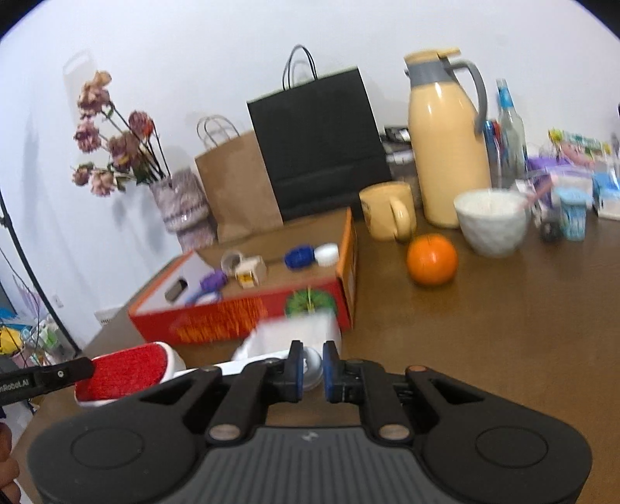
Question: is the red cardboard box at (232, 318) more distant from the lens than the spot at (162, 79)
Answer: No.

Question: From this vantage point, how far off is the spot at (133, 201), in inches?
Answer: 32.5

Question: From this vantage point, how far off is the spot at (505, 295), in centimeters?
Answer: 27.7

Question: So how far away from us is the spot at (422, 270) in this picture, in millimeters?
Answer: 321

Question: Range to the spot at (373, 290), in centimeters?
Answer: 37.2

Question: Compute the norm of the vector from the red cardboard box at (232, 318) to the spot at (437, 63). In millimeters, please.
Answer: 499

